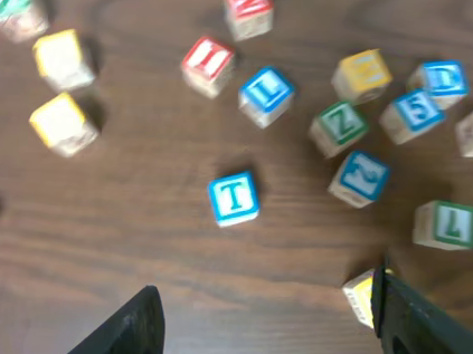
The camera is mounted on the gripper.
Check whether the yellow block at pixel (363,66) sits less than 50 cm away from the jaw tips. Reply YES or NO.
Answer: YES.
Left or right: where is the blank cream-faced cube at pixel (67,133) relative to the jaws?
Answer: Left.
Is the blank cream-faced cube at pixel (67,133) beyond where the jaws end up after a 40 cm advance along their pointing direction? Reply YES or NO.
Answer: NO.
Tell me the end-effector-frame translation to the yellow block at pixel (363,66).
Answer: Right by 8.1 cm, then up by 3.3 cm, then forward by 22.4 cm.
